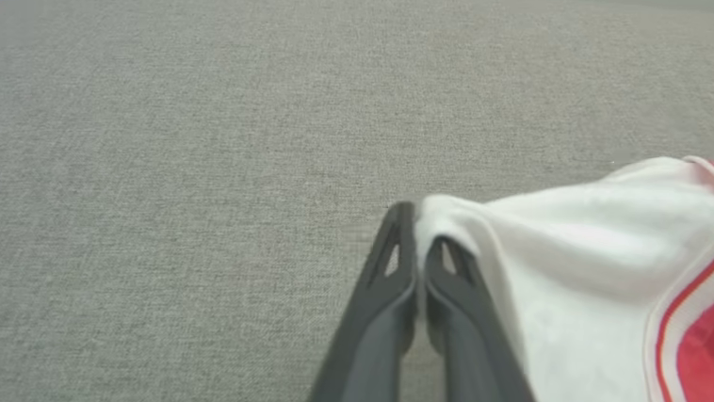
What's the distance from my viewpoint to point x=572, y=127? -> About 24.2 centimetres from the camera.
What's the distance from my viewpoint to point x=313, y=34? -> About 31.5 centimetres from the camera.
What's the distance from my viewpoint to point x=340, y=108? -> About 25.3 centimetres from the camera.
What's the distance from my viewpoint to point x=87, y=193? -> About 21.5 centimetres from the camera.
